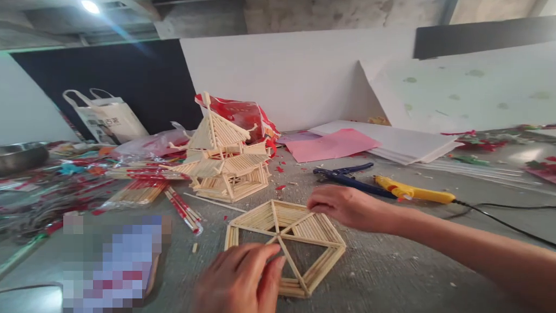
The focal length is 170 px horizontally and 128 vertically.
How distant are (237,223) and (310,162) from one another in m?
0.325

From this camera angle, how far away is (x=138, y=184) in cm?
44.4

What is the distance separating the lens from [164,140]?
702 mm

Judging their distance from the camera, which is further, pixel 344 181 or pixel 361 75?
pixel 361 75

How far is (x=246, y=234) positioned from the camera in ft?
0.965

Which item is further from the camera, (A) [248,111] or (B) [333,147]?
(A) [248,111]

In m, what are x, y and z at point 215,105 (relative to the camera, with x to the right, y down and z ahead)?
(-0.229, -0.248, 0.617)

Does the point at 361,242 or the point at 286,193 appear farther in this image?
the point at 286,193

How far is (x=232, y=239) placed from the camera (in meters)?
0.280

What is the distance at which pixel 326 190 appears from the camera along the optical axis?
25.0 cm

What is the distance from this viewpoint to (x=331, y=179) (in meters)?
0.420

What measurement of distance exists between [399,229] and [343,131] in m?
0.598

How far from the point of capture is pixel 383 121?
2.810 ft

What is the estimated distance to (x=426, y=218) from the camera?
0.639ft

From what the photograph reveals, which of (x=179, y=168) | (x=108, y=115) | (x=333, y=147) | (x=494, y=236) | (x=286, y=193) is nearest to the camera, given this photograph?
(x=494, y=236)

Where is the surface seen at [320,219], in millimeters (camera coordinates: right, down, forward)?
(75, 149, 304)

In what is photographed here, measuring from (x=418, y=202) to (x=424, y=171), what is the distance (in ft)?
0.561

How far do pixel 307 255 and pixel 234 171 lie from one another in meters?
0.227

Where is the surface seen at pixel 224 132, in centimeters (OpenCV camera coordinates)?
(-10.9, -6.5, 34.7)

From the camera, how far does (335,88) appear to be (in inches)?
34.60

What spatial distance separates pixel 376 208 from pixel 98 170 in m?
0.872

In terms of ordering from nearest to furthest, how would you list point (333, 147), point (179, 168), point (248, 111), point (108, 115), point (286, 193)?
point (179, 168) < point (286, 193) < point (333, 147) < point (248, 111) < point (108, 115)

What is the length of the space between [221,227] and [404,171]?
475mm
